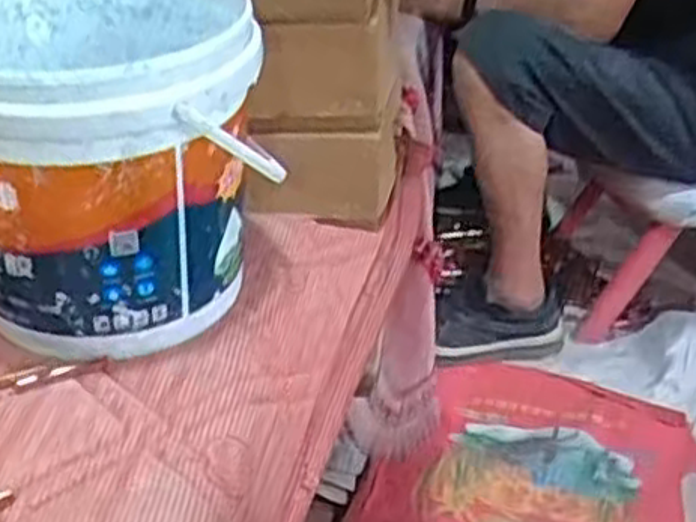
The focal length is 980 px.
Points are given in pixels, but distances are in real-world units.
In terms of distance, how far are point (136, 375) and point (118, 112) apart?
17.3cm

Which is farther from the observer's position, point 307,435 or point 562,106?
point 562,106

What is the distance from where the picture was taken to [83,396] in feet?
1.914

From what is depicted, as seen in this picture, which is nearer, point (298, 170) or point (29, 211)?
point (29, 211)

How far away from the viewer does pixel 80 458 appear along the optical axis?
53.8 cm

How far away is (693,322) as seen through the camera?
5.016 feet

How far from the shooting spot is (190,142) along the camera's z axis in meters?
0.553

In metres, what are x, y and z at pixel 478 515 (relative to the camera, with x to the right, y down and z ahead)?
(0.156, 0.303, 1.174)

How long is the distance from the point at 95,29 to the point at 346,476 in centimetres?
69.0

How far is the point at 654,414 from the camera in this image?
137.0 centimetres

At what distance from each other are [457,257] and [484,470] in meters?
0.502

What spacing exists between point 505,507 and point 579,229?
74.6 cm

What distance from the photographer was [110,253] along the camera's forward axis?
0.572 meters

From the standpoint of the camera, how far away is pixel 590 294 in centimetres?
161.1

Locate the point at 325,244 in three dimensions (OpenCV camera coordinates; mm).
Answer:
(-18, -13, 761)

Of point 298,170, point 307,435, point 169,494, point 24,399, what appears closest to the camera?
point 169,494

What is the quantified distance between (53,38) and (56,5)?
0.078 feet

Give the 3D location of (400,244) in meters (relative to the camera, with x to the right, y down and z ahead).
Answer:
(0.042, -0.013, 0.792)

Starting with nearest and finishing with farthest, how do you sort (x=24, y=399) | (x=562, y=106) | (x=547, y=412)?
(x=24, y=399) < (x=562, y=106) < (x=547, y=412)

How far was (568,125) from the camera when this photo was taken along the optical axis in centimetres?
123.8

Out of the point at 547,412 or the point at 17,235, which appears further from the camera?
the point at 547,412

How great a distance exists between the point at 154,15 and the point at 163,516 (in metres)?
0.351

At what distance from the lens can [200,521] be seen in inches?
20.01
